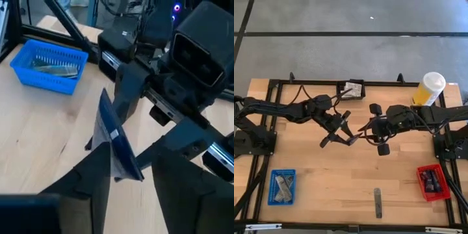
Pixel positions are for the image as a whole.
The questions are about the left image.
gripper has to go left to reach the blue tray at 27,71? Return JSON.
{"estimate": true}

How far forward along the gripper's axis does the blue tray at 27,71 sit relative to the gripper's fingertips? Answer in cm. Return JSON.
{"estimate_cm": 36.8}

